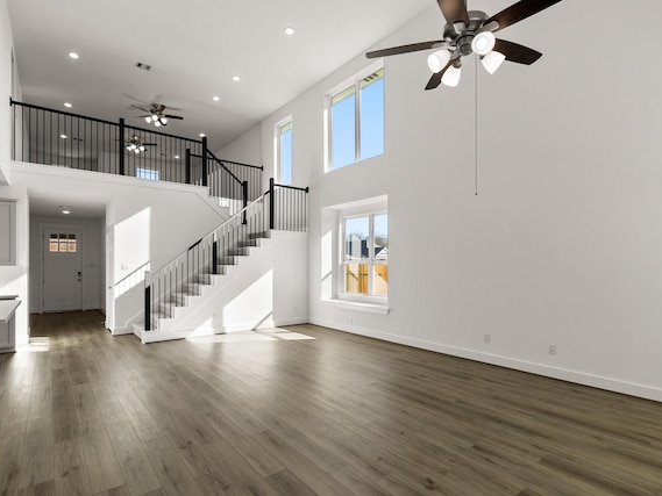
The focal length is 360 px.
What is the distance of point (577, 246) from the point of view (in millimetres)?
4001

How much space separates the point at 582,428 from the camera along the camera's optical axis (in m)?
2.91

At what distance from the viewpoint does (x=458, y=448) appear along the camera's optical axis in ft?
8.41

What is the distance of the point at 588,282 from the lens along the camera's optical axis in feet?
12.9

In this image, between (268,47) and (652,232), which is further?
(268,47)

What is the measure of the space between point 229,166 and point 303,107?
12.6 feet

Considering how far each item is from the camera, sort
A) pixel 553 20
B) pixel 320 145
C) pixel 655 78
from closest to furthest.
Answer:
pixel 655 78, pixel 553 20, pixel 320 145

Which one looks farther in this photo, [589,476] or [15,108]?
[15,108]

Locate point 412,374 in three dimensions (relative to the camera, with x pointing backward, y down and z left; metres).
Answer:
(-4.27, 1.49, -0.96)

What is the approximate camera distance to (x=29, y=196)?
6.59 meters

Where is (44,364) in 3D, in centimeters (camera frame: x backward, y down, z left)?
(-472, 154, 380)

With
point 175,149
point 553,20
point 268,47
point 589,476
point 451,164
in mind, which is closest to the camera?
point 589,476

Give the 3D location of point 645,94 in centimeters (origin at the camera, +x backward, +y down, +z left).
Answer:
(-359, -150, -307)

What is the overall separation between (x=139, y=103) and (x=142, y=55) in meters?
2.43

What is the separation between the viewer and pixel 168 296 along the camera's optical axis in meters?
7.35

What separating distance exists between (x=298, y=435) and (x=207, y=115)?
884 cm

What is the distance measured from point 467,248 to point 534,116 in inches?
70.2

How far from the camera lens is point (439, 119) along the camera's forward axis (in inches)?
210

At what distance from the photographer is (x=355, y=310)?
6728 mm

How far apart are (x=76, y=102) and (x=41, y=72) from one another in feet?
4.93

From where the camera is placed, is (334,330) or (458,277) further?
(334,330)

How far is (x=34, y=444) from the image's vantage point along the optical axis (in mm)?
2597

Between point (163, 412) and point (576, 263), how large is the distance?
4449mm
